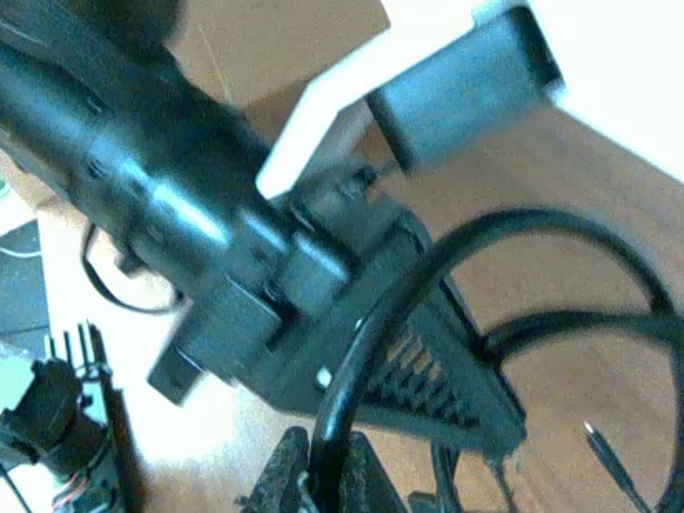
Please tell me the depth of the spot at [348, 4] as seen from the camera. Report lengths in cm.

98.1 cm

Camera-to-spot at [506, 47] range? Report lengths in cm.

12.6 cm

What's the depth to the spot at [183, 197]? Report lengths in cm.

15.2 cm

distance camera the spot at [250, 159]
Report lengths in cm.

16.0 cm

